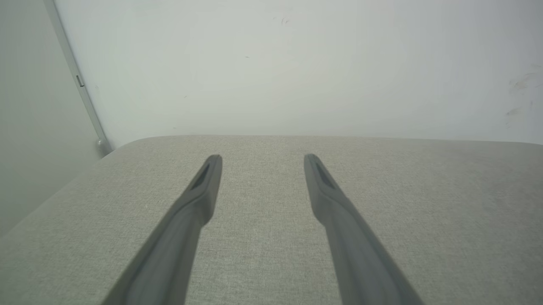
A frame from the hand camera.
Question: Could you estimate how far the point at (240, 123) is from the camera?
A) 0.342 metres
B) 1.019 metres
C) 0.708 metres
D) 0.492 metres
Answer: C

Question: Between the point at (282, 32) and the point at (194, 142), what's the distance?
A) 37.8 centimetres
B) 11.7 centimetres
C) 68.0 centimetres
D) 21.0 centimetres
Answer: A

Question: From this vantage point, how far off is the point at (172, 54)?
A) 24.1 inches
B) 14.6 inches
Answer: A

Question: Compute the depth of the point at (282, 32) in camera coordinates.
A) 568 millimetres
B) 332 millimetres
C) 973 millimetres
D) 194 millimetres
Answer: A

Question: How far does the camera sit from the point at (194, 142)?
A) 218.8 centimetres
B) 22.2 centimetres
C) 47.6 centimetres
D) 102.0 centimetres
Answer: C

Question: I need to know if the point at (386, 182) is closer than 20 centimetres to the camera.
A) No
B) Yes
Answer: A

